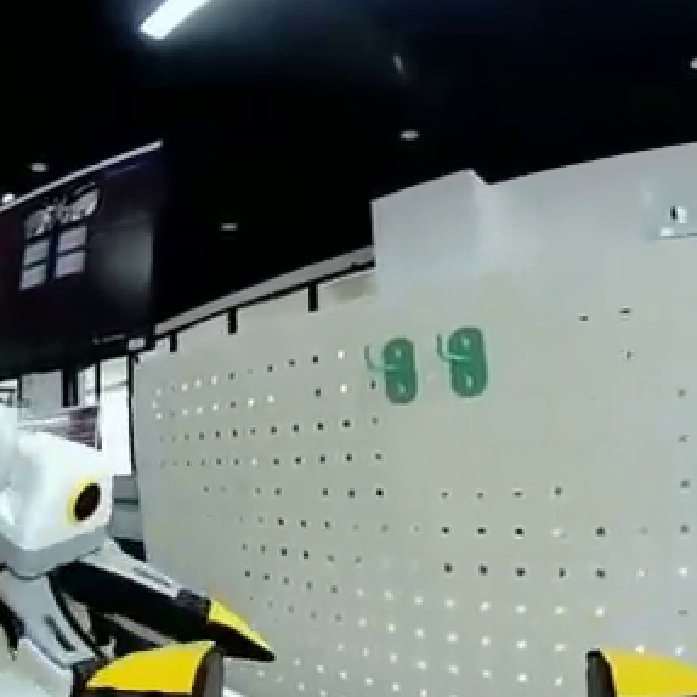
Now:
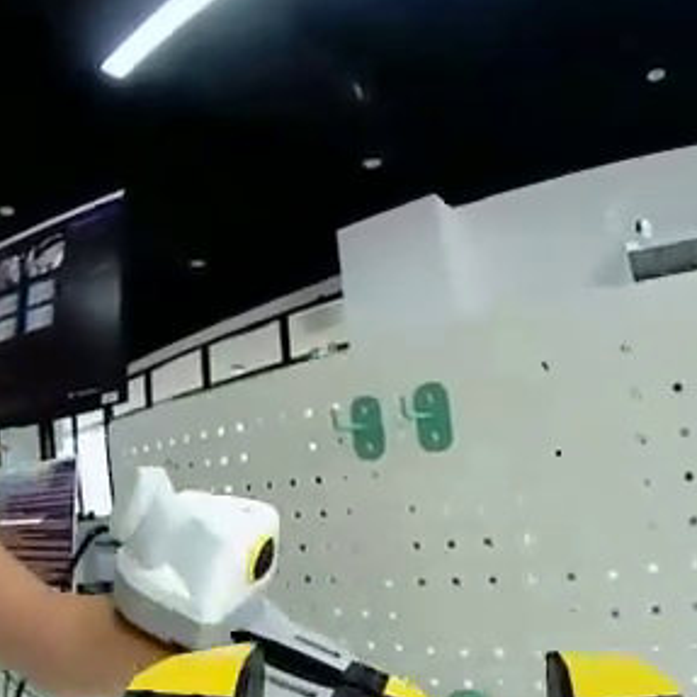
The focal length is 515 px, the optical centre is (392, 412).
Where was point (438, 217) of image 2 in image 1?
[474, 193]
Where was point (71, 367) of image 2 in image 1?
[99, 313]
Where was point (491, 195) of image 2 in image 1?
[528, 174]
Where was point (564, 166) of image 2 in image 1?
[603, 149]
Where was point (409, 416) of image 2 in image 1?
[444, 358]
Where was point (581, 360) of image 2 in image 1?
[620, 312]
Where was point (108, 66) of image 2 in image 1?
[147, 26]
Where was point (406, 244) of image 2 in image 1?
[441, 218]
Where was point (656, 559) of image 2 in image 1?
[684, 520]
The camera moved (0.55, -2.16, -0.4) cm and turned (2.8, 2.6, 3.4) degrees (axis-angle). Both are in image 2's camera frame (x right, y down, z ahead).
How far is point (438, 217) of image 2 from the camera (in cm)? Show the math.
Same point in image 1: (474, 193)
Lens distortion: too large to triangulate
Depth by eye ≈ 290.5 cm
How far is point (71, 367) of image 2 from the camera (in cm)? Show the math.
Same point in image 1: (99, 313)
Lens distortion: too large to triangulate
Depth by eye ≈ 67.5 cm
